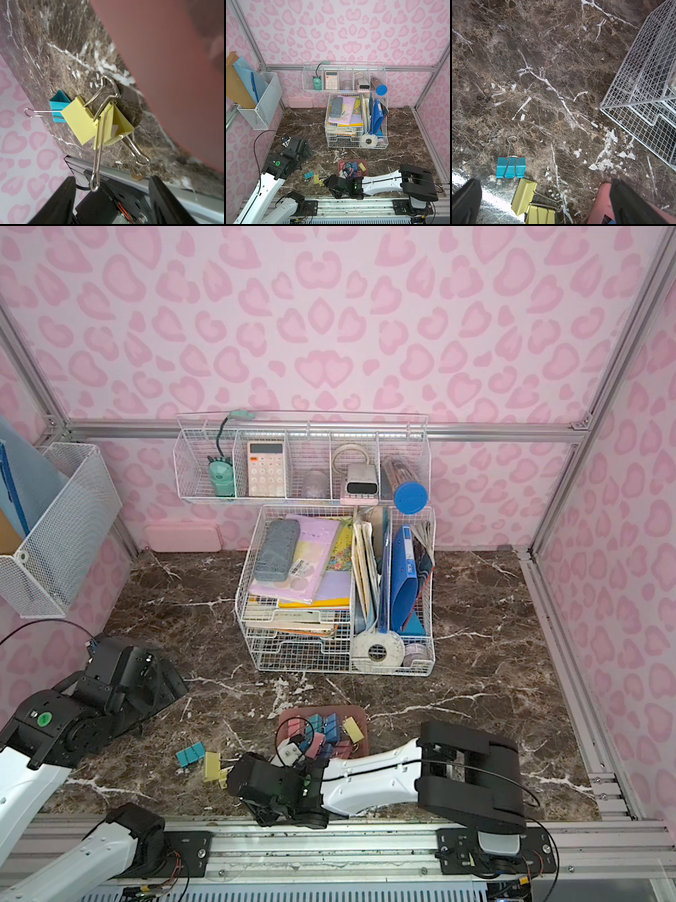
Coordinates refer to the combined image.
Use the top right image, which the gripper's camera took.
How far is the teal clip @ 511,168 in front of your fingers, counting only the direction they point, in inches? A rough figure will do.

5

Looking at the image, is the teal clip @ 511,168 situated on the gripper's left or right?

left

